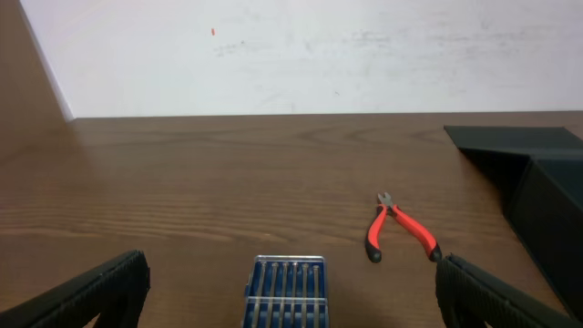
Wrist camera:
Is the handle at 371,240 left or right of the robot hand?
right
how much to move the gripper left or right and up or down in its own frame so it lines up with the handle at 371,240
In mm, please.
right by 80 millimetres, down by 132 millimetres
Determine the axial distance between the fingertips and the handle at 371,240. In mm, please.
168 millimetres
